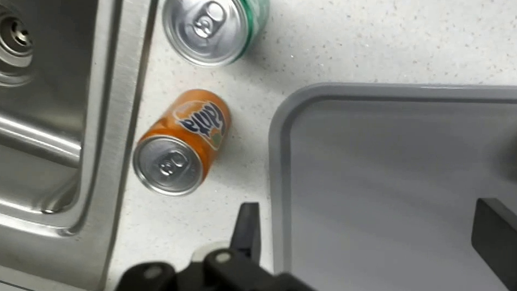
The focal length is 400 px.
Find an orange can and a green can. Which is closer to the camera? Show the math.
Orange can: pixel (176, 152), depth ≈ 29.5 cm
Green can: pixel (217, 8), depth ≈ 24.3 cm
Depths: 24.3 < 29.5
Closer: green can
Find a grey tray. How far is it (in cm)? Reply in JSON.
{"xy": [389, 153], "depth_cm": 39.4}
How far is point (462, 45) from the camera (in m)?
0.342
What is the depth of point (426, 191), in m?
0.412
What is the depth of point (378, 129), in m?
0.383
